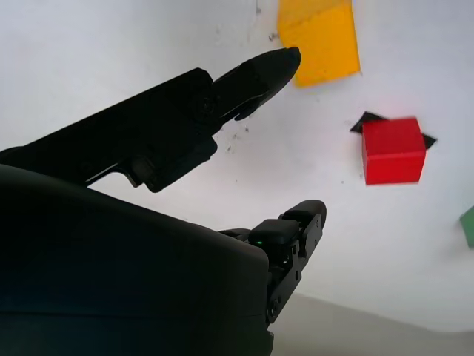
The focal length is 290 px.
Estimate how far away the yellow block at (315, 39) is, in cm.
17.9
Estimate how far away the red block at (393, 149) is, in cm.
28.1
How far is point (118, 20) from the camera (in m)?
0.252
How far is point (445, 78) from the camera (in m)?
0.243
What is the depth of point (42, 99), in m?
0.343
